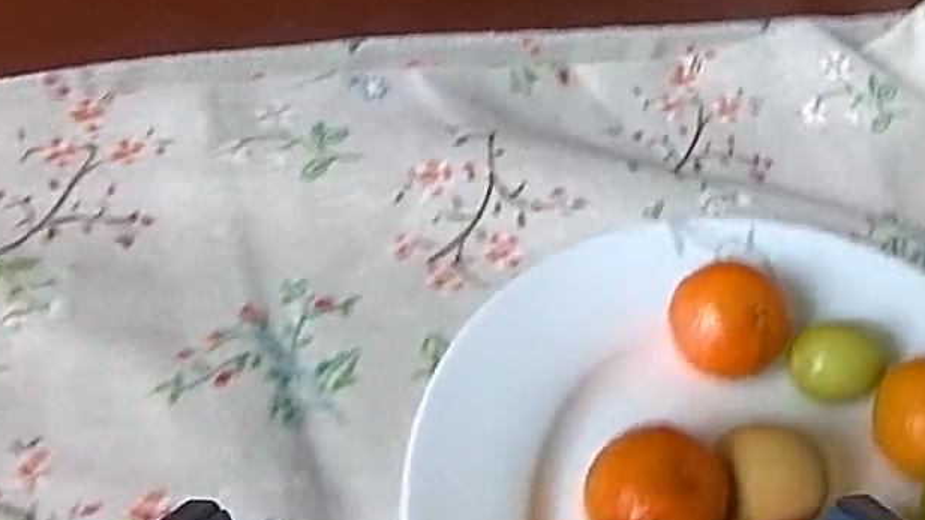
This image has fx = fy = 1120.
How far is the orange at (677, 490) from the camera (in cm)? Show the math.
Real span: about 3.2 cm
Opposite edges: (591, 465), (728, 505)
Span in the image = sqrt((728 - 591)^2 + (505 - 465)^2) = 143 px
Depth = focal length * real span / span in the image = 1120 * 3.2 / 143 = 25.1 cm
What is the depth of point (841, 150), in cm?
37.8
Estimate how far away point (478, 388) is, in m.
0.268
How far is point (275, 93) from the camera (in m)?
0.329
